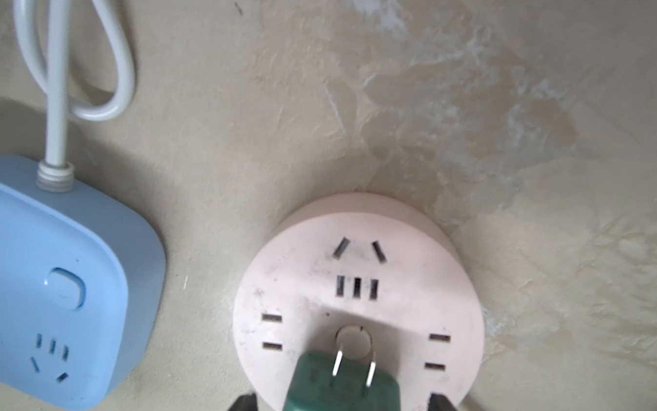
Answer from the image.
camera to the surface at (375,405) distance pls -> 115 mm
Roughly how far is the surface at (218,8) from the surface at (317,298) in the actual scene? -> 111 mm
How far from the camera would you say the surface at (51,76) is? -> 130 mm
